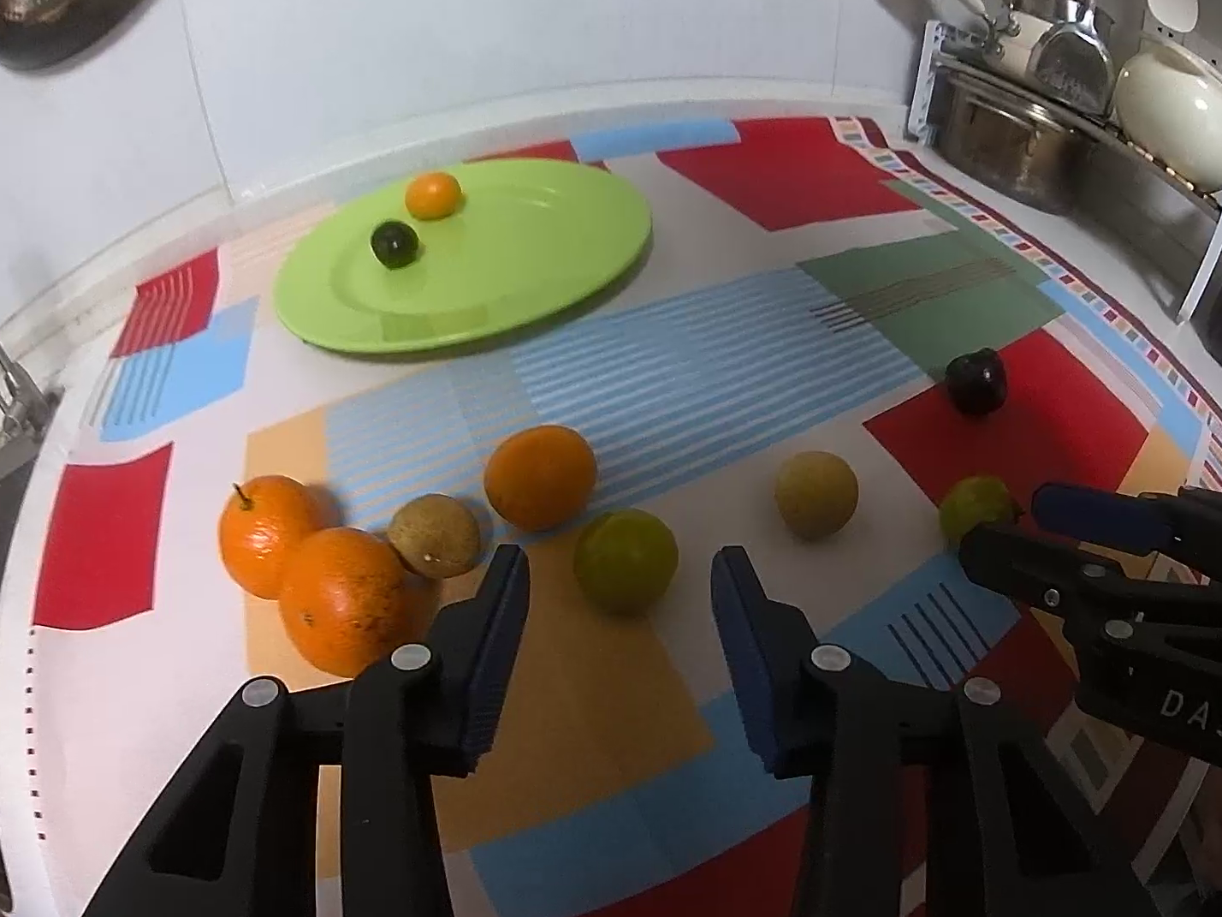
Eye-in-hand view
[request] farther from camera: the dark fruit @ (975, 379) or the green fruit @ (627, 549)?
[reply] the dark fruit
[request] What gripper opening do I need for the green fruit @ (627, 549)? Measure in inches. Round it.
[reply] 1 inch
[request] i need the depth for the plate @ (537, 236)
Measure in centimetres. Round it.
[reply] 29 centimetres
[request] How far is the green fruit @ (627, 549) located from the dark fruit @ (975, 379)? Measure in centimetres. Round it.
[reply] 17 centimetres
